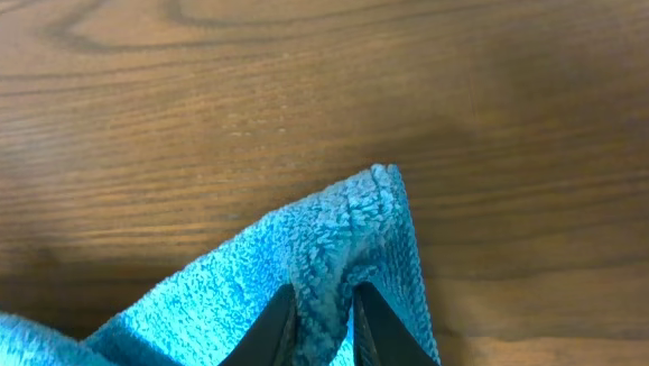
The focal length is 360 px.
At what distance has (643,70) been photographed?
180mm

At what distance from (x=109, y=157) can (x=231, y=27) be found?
0.11 m

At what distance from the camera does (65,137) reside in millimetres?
237

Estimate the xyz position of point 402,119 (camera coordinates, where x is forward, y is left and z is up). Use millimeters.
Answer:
(197, -42, 34)

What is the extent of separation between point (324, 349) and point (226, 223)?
0.13 m

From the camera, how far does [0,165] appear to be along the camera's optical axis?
24.0 centimetres

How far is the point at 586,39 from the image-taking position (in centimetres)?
19.0

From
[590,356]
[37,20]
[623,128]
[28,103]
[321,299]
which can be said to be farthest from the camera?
[37,20]

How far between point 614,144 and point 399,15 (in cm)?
13.1

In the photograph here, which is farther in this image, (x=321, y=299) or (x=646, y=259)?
(x=646, y=259)

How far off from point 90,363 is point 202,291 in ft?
0.23

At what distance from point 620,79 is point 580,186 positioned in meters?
0.06

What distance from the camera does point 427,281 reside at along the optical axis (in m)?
0.17

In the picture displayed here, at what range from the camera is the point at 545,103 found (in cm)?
18.5

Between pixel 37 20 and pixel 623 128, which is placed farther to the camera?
pixel 37 20

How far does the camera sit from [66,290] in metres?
0.21

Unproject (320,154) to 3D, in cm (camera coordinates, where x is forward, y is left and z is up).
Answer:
(20.0, 0.2, 1.6)

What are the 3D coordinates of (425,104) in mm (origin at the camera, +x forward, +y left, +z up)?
(197, -55, 42)

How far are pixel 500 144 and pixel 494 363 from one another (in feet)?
0.34

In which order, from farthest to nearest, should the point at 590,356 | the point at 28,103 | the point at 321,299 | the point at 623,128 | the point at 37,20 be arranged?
the point at 37,20
the point at 28,103
the point at 623,128
the point at 590,356
the point at 321,299

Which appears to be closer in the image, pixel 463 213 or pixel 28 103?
pixel 463 213

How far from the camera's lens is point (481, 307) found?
166mm

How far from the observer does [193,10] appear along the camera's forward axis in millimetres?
246
